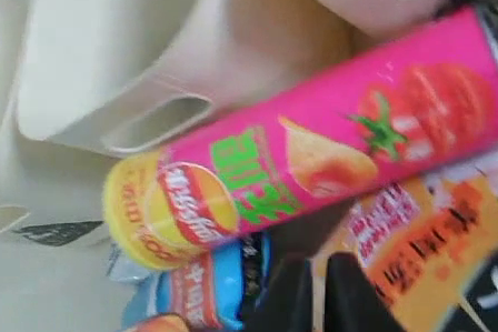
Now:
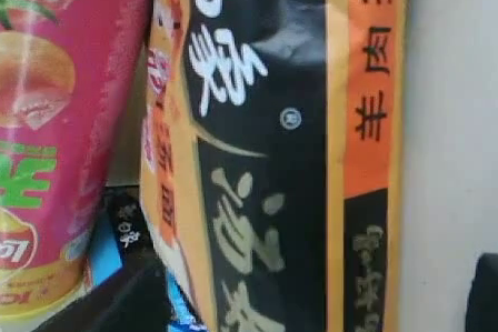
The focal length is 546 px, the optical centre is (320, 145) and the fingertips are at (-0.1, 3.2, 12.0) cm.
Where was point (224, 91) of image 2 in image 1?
out of view
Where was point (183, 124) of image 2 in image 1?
[448, 289]
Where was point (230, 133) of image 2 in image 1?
out of view
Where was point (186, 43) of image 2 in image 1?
[492, 261]
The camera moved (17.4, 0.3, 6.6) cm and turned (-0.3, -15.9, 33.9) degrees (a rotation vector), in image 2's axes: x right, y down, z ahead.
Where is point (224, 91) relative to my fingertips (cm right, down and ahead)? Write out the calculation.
Match in image 1: out of view, so can't triangulate
Depth ≈ 12.7 cm
Right of the camera = (x - centre x) × depth / focal length = (224 - 320) × 12.7 / 546 = -2.2 cm
Down from the camera = (y - centre y) × depth / focal length = (91 - 145) × 12.7 / 546 = -1.3 cm
Offset = (right, down, depth) - fingertips = (-2.2, -1.3, 12.7) - (-0.1, 3.2, 12.0) = (-2.1, -4.5, 0.7) cm
Between the fingers? no
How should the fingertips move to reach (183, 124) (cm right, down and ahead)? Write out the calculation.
Match in image 1: (448, 289)
Lens distortion: small
Corrected for the turn = (448, 289) rotated by (0.3, 15.9, -33.9) degrees = (684, 149)
Disparity in x = 684 - 183 = 501 px
Pixels from centre = 684 - 320 = 364 px
Depth = (focal length × move right - pixels from centre × move ahead) / disparity = (546 × 17.4 - 364 × 6.6) / 501 = (9500.4 - 2402.4) / 501 = 7098 / 501 = 14.2 cm
Right of the camera = (x - centre x) × depth / focal length = (183 - 320) × 14.2 / 546 = -3.6 cm
Down from the camera = (y - centre y) × depth / focal length = (124 - 145) × 14.2 / 546 = -0.5 cm
Offset = (right, down, depth) - fingertips = (-3.6, -0.5, 14.2) - (-0.1, 3.2, 12.0) = (-3.5, -3.7, 2.2) cm
Between the fingers? no
